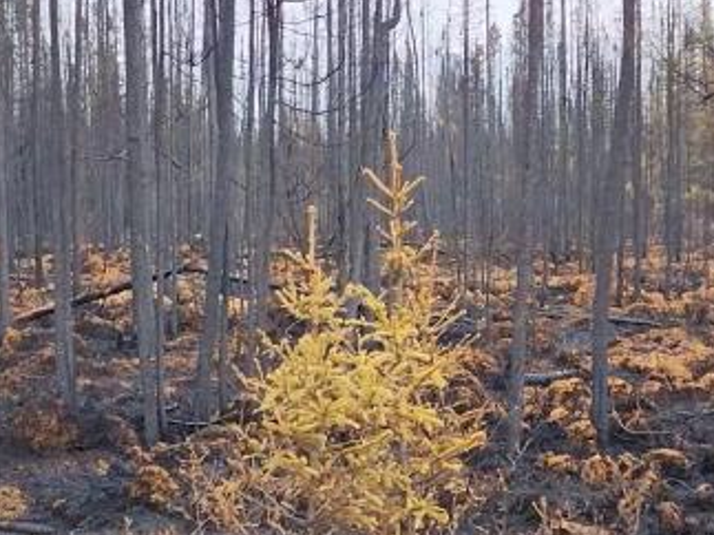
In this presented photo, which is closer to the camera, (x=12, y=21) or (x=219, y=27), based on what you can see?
(x=219, y=27)

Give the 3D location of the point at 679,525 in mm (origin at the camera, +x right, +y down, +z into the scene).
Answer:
(3040, 2424, 8675)

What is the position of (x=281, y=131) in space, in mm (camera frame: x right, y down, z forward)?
(-1122, -2041, 14009)

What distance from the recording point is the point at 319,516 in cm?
371

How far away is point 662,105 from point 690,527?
29.1 m

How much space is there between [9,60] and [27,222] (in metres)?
13.2

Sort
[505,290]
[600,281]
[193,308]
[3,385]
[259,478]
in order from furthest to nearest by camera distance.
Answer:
1. [505,290]
2. [193,308]
3. [3,385]
4. [600,281]
5. [259,478]

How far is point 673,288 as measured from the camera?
76.2 feet

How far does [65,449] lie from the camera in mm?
11422

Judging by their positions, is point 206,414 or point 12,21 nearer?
point 206,414

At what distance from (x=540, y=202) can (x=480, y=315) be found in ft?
26.4

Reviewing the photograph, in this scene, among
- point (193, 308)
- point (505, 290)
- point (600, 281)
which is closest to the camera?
point (600, 281)

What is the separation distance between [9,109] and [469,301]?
31.2 feet

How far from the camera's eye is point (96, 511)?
30.5 ft

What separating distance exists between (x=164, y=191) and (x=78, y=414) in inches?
162

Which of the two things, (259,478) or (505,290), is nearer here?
(259,478)

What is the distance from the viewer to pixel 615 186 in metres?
11.3

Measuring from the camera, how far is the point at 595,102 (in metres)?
24.7

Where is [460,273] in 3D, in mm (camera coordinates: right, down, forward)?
(2249, 119, 20027)

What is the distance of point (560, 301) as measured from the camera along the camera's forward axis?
69.5 ft

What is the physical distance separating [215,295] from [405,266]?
7.60 m

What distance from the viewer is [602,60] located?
27.1 m

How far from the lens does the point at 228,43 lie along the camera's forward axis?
10.9 meters
